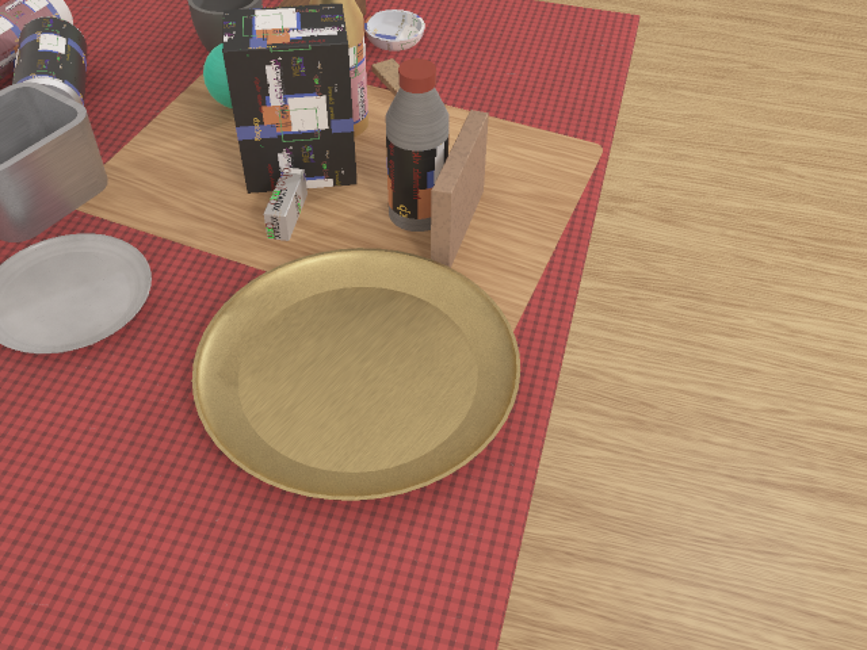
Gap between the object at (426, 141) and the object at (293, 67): 4.2 cm
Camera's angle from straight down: 42 degrees
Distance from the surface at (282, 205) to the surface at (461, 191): 15.9 cm
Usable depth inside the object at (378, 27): 1.1 cm
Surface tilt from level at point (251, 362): 0 degrees
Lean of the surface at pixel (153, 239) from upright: 89 degrees
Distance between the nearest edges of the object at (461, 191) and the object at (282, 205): 12.9 cm
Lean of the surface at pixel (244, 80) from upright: 0 degrees
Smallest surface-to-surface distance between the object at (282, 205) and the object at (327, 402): 4.4 cm
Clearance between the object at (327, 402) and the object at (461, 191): 0.7 cm
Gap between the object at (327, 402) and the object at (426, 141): 4.7 cm
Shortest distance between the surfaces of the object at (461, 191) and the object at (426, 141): 0.7 cm
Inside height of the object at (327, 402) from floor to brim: 1.5 cm
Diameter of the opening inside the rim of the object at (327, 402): 24.1 cm
